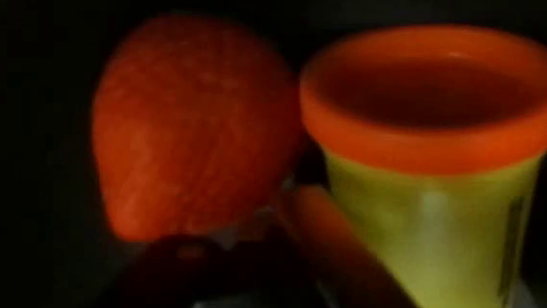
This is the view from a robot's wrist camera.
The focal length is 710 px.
Query: does the spot at 530,128 sit further than 6.6 inches away from the lens
Yes or no?
Result: no
Query: Report the depth value at the strawberry at 192,129. Use inches.
Result: 5.2 inches
Query: Let me know the depth of the orange-lidded tub at 428,232. Use inches.
Result: 5.1 inches
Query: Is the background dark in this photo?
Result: Yes, the background is very dark.
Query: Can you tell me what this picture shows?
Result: A dim, blurry close-up shows a rounded, textured red-orange object that tapers at the bottom, beside a yellow tub with an orange lid, against a dark background.
